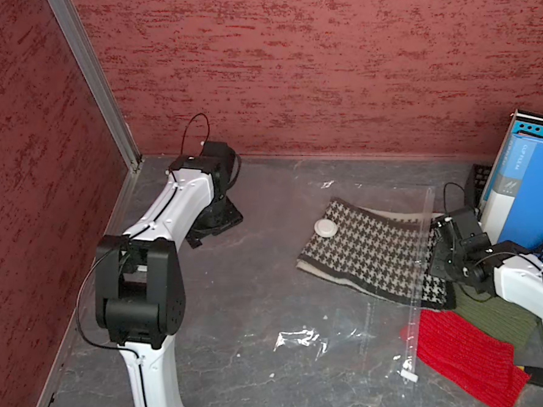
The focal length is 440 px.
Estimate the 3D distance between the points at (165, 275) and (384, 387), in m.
0.518
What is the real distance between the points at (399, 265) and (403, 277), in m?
0.030
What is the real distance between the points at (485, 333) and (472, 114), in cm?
54.8
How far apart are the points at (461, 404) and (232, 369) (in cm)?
44.4
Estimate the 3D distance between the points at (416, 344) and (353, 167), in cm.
52.2
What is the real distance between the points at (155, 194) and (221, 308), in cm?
39.4
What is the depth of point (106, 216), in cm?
115.2
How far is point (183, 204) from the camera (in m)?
0.625
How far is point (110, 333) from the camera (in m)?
0.556
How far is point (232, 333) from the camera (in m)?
0.904
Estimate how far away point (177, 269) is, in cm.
56.0
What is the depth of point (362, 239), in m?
1.040
